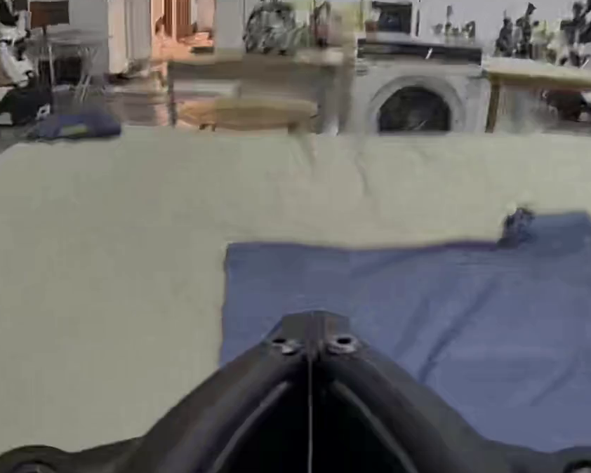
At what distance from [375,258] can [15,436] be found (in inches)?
20.15

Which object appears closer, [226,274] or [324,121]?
[226,274]

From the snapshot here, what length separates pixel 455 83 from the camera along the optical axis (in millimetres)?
1591

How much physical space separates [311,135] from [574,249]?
0.796 meters

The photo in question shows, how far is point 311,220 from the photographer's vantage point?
0.702 m

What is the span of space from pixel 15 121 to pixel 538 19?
25.393 ft

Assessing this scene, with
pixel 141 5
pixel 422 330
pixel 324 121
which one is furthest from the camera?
pixel 141 5

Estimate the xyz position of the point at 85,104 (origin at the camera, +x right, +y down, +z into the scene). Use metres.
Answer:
(-2.459, -1.412, 4.058)

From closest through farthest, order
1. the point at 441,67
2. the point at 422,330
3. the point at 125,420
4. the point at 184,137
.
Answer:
the point at 125,420
the point at 422,330
the point at 184,137
the point at 441,67

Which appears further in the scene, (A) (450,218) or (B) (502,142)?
(B) (502,142)

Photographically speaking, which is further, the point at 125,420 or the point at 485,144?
the point at 485,144

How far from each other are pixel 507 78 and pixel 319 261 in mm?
1562

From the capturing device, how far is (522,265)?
566 millimetres

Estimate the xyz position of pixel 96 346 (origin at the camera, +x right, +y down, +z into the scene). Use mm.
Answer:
(-224, 136, 422)

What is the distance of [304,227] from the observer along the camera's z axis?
2.235ft

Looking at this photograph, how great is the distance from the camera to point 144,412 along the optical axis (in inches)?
14.23

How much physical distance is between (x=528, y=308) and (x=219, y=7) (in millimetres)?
6527

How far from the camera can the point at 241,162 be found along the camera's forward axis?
93.4 cm

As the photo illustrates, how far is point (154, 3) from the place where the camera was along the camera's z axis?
18.315 feet

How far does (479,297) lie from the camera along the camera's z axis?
0.515 meters

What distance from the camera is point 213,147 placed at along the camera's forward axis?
1.026 metres

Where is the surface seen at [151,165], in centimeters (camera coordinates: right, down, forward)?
(-33.4, -15.3, 88.5)
